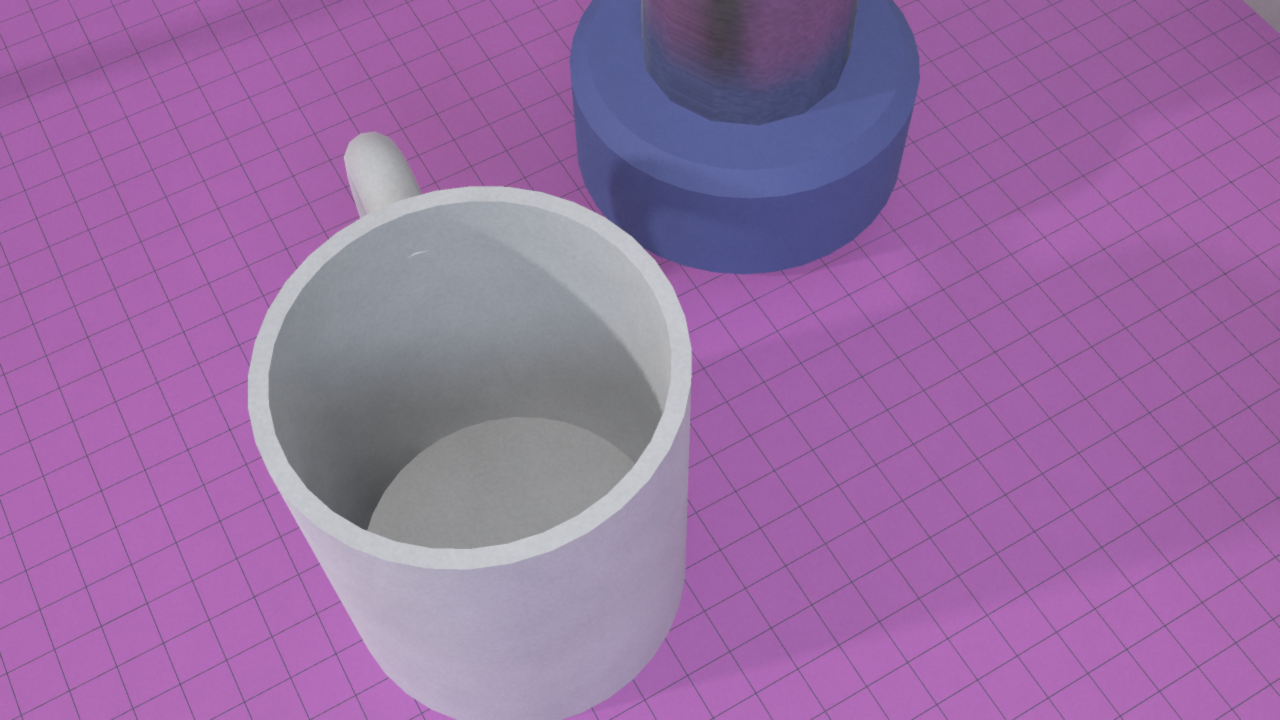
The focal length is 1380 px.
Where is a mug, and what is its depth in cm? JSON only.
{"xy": [483, 437], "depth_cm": 28.0}
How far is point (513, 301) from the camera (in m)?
0.245
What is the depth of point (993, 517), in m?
0.273
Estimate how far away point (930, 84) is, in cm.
33.1
